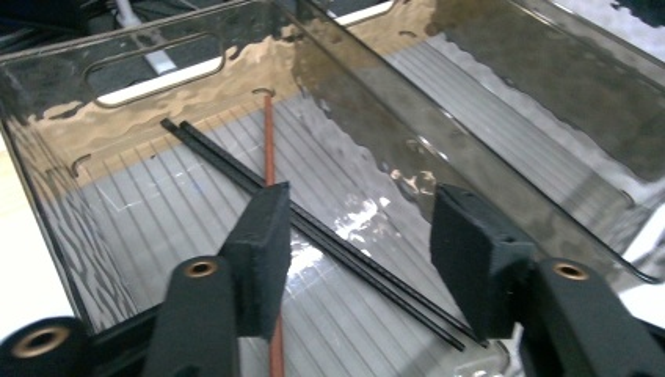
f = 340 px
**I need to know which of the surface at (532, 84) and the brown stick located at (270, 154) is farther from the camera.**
the surface at (532, 84)

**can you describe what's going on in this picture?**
a black two-fingered gripper is held over a see-through plastic bin. inside the bin are two black sticks and a reddish-brown one crossing them. another similar clear bin sits right beside it.

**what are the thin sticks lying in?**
a clear plastic bin

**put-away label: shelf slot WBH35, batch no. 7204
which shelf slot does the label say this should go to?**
it should go to shelf slot WBH35.

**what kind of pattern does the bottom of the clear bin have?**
parallel ridged lines

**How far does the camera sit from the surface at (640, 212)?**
about 246 millimeters

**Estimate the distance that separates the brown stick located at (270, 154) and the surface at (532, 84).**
about 241 millimeters

